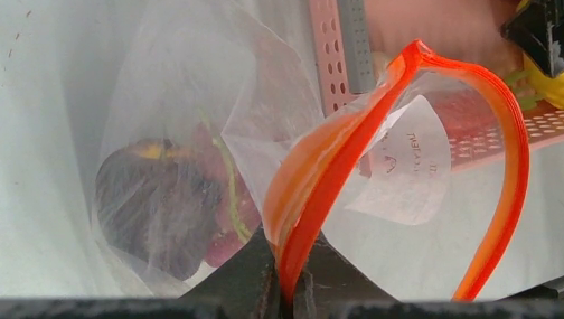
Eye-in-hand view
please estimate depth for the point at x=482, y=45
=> The z-distance from the camera to the point at x=482, y=45 is 17.0 in.
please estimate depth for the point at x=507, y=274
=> The estimated depth of the point at x=507, y=274 from the camera is 18.7 in.
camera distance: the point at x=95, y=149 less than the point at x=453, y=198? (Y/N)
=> Y
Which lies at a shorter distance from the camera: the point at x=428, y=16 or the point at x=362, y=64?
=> Comparing how far the point at x=428, y=16 and the point at x=362, y=64 are from the camera, the nearer is the point at x=362, y=64.
